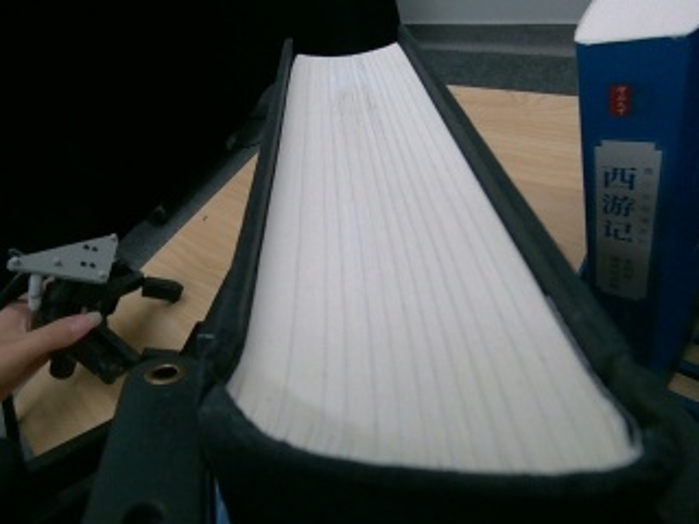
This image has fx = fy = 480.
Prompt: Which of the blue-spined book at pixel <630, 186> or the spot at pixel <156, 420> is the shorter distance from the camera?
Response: The spot at pixel <156, 420>

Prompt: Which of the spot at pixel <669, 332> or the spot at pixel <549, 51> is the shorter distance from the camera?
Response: The spot at pixel <669, 332>

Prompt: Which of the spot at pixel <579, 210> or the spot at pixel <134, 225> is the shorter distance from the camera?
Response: The spot at pixel <579, 210>

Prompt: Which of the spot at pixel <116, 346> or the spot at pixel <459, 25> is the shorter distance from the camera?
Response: The spot at pixel <116, 346>

